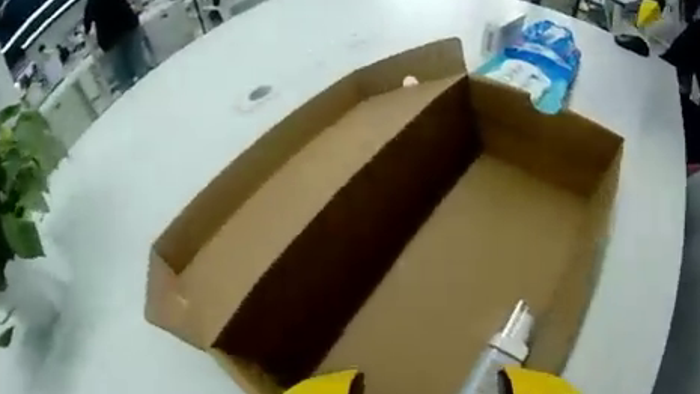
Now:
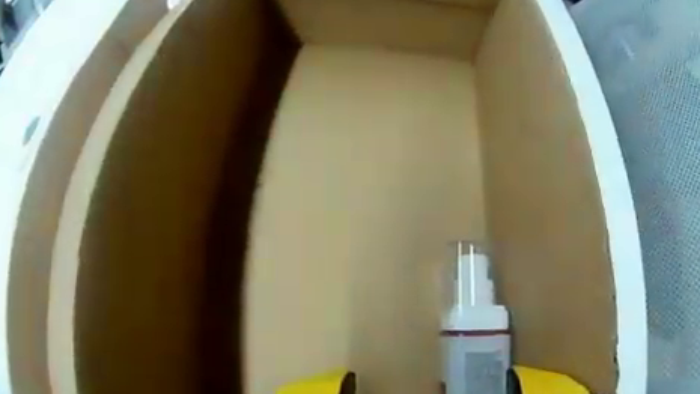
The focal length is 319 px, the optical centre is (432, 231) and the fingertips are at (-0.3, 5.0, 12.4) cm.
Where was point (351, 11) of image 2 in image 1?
[517, 141]
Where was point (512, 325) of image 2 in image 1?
[526, 360]
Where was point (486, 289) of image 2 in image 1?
[524, 334]
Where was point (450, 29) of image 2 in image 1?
[575, 172]
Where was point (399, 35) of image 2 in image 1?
[543, 167]
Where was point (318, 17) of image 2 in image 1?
[496, 137]
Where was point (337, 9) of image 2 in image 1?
[509, 137]
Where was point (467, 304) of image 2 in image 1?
[508, 335]
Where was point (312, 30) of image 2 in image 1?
[490, 143]
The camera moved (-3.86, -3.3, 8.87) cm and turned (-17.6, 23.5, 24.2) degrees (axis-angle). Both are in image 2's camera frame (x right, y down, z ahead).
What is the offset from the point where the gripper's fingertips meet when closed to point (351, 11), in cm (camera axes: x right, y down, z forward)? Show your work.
Same point in image 1: (517, 141)
Lens distortion: too large to triangulate
Depth ≈ 15.8 cm
Right of the camera ≈ -5.0 cm
Down from the camera ≈ -13.7 cm
Offset = (right, down, depth) - fingertips = (-5.0, -13.7, 15.8) - (-0.3, 5.0, 12.4) = (-4.7, -18.7, 3.4) cm
Is that point where the fingertips would close? no
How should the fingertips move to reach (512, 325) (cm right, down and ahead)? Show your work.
Same point in image 1: (526, 360)
Lens distortion: too large to triangulate
Depth ≈ 13.5 cm
Right of the camera ≈ 3.6 cm
Down from the camera ≈ 4.2 cm
Offset = (right, down, depth) - fingertips = (3.6, 4.2, 13.5) - (-0.3, 5.0, 12.4) = (3.9, -0.8, 1.1) cm
Is that point where the fingertips would close? maybe
